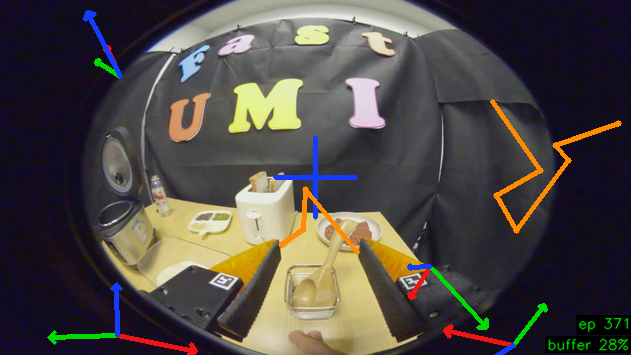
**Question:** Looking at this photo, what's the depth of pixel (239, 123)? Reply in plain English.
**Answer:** Measured from the camera, pixel (239, 123) is 64.0 cm away.

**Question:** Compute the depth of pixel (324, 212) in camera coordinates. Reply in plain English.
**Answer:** In camera coordinates, pixel (324, 212) has a depth of 72.7 cm.

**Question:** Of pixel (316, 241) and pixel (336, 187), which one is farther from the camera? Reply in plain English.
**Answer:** From the camera's viewpoint, the farther of pixel (336, 187) and pixel (316, 241) is pixel (336, 187).

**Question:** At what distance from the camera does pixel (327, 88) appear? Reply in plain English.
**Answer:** Relative to the camera, pixel (327, 88) sits at a depth of 63.1 cm.

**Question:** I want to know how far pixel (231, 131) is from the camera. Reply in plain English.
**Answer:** Seen from the camera, pixel (231, 131) lies at a depth of 64.2 cm.

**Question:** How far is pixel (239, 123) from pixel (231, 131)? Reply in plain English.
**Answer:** Between pixel (239, 123) and pixel (231, 131), the distance is 5.7 cm.

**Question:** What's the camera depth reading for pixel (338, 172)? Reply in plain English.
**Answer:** The camera's distance to pixel (338, 172) comes out to 68.7 cm.

